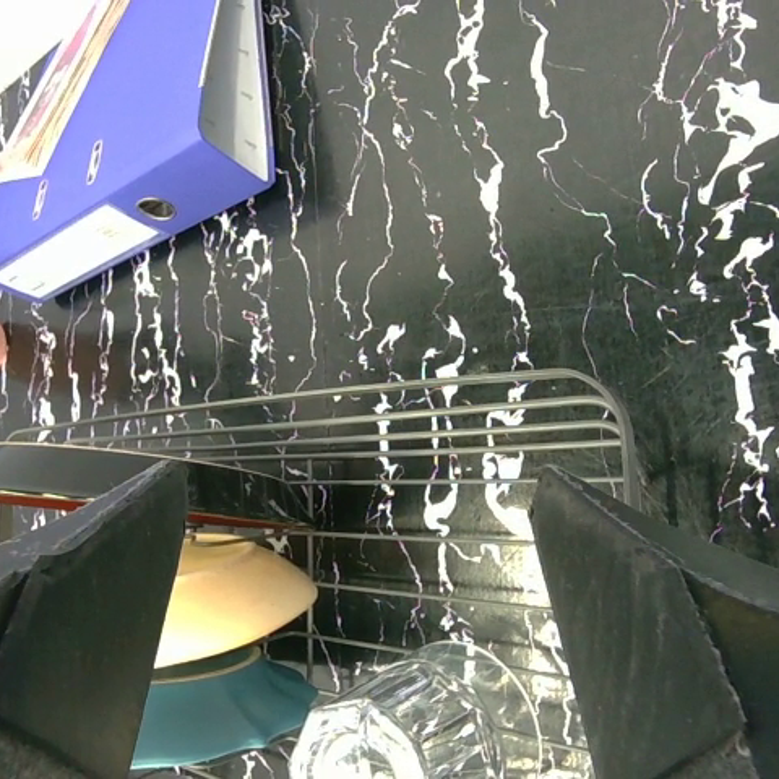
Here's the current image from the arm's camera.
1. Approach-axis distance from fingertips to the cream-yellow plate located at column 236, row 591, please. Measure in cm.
4.1 centimetres
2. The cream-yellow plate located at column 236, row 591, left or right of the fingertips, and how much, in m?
left: 0.057 metres
